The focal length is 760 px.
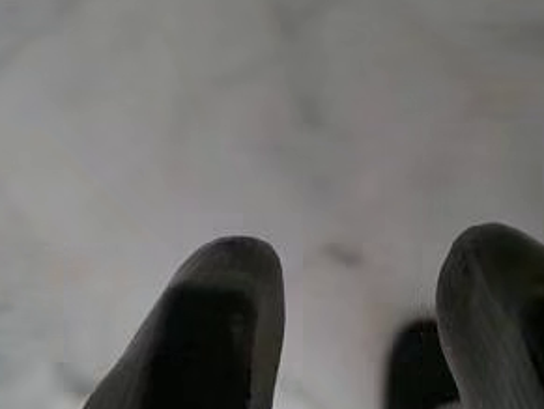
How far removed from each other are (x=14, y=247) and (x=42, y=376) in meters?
0.123

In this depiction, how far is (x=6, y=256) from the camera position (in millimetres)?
729

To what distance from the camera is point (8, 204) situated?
746 mm

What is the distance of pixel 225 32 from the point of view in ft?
2.496

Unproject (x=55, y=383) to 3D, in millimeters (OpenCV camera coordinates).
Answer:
(-196, 163, 702)

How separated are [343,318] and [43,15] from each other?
436 millimetres

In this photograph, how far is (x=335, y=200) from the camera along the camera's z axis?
0.695 metres

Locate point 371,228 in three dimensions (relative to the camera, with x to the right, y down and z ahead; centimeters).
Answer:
(8.9, 2.2, 68.6)

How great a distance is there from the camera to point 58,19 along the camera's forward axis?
0.796 metres

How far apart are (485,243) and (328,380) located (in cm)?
60.0

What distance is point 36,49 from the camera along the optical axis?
0.794 meters

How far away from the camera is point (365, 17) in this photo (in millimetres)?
743

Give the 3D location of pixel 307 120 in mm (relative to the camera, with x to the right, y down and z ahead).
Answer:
(34, -79, 722)

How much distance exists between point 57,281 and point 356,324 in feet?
0.907

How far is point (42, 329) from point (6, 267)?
0.226ft

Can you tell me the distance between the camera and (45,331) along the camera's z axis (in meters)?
0.708

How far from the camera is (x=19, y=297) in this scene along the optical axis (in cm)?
71.7

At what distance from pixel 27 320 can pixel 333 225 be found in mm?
294
